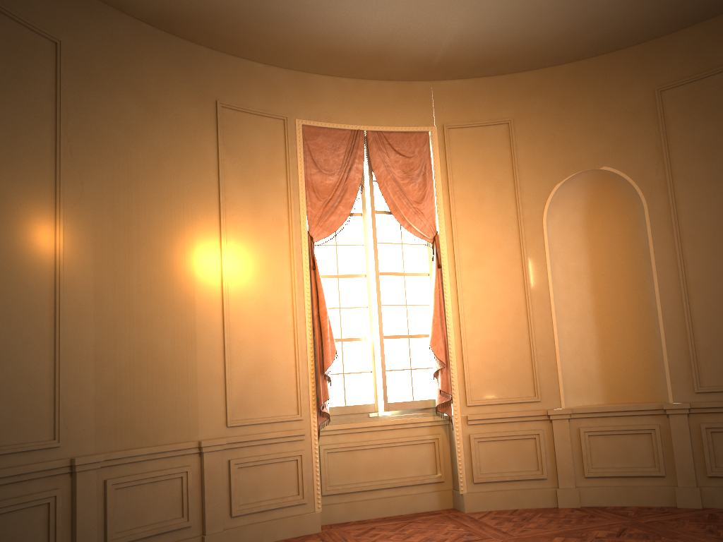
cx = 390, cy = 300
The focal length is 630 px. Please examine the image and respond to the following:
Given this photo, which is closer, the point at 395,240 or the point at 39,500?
the point at 39,500

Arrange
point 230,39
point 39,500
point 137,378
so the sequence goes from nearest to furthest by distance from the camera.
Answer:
point 39,500, point 137,378, point 230,39

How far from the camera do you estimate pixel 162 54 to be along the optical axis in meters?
5.17

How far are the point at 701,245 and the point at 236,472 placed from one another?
4.43 m

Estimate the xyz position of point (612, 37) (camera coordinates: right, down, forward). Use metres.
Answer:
(2.06, -2.44, 5.80)

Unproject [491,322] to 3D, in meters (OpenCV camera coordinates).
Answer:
(0.97, 0.22, 6.06)

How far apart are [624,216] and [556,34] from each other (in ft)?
6.08

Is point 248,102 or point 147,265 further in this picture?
point 248,102

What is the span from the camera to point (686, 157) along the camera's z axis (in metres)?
5.64

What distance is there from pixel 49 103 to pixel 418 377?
12.5 feet

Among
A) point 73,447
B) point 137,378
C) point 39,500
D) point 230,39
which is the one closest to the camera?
point 39,500

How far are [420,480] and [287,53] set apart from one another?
13.7 ft

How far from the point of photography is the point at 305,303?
569 cm

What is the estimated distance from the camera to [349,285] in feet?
20.1

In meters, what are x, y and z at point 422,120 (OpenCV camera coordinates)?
(0.32, -1.81, 6.32)

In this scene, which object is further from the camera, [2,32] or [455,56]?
[455,56]

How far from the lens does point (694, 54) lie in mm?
5664

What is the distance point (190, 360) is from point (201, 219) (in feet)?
3.87

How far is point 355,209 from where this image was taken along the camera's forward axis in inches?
246

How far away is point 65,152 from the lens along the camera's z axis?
434cm

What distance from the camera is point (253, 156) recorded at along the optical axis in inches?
222

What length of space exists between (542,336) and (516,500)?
60.8 inches

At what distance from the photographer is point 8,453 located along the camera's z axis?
12.2 feet
